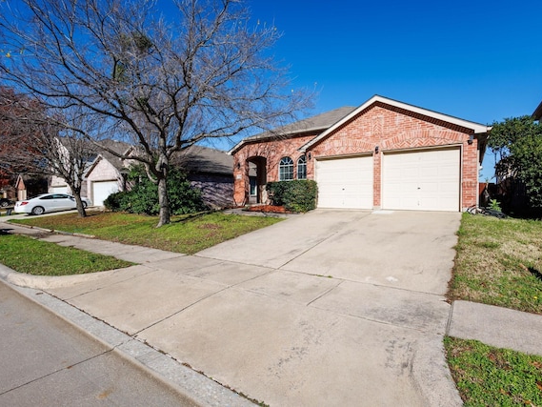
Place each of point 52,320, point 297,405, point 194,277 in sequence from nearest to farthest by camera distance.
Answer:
point 297,405
point 52,320
point 194,277

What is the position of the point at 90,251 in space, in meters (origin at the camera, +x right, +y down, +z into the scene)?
(-5.30, 1.40, 8.49)

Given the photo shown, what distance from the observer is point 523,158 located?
30.5ft

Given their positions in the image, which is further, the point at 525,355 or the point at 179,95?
the point at 179,95

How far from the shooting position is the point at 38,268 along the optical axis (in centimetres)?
637

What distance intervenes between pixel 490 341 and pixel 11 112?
13.0 m

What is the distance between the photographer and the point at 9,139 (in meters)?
11.9

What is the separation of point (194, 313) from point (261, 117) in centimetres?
852

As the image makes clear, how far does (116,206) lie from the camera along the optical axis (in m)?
20.7

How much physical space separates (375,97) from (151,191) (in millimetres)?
13065

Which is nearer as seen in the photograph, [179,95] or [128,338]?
[128,338]

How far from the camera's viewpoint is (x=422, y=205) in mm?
11597

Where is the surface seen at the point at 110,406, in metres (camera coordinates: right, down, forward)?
(-1.36, 1.72, 2.45)

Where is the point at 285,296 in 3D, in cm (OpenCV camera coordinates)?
(22, 147, 456)

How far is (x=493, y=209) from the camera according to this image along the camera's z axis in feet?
35.3

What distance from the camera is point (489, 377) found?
255cm

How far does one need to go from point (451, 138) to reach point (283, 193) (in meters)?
7.26

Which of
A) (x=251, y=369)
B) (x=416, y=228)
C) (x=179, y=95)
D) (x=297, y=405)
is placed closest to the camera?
(x=297, y=405)

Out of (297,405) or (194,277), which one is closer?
(297,405)

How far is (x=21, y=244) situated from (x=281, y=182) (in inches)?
402

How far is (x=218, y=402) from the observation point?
2.44 m

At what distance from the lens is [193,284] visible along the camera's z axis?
523 cm

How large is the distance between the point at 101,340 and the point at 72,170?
17.7 m
